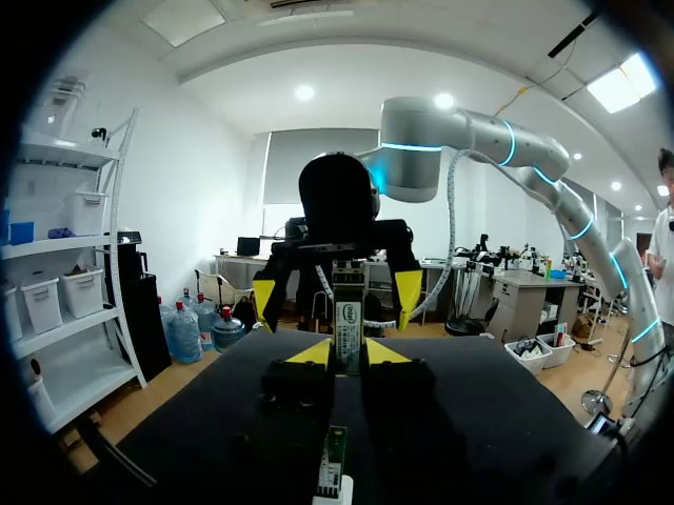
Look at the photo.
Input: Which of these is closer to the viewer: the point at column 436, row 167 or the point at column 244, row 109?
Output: the point at column 436, row 167
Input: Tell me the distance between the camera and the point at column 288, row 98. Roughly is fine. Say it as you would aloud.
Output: one hundred ninety-five centimetres
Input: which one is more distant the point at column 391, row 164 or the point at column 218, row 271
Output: the point at column 218, row 271
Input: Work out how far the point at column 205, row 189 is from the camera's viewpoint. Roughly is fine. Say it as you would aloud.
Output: two hundred ten centimetres
